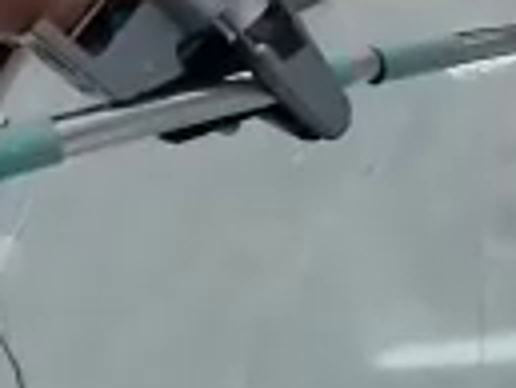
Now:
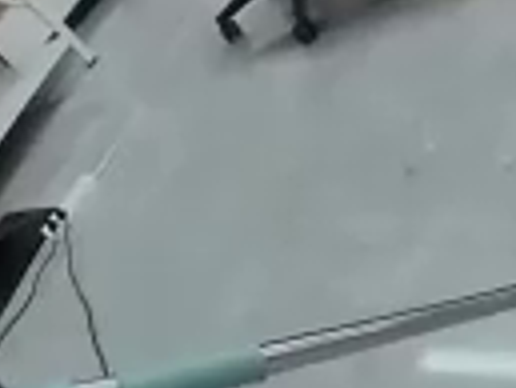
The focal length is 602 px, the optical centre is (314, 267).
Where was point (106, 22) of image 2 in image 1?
[13, 84]
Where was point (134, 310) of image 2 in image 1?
[57, 355]
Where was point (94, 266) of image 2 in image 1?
[18, 321]
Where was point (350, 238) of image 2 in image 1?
[236, 256]
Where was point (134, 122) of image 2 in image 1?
[44, 175]
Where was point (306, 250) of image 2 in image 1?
[200, 273]
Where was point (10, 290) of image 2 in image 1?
out of view
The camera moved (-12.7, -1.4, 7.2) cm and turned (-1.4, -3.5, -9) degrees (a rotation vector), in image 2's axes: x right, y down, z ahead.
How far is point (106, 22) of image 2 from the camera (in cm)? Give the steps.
In image 1: (13, 84)
Lens distortion: too large to triangulate
Depth ≈ 245.3 cm
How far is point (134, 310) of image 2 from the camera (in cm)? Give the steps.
In image 1: (57, 355)
Lens distortion: too large to triangulate
Depth ≈ 122.3 cm
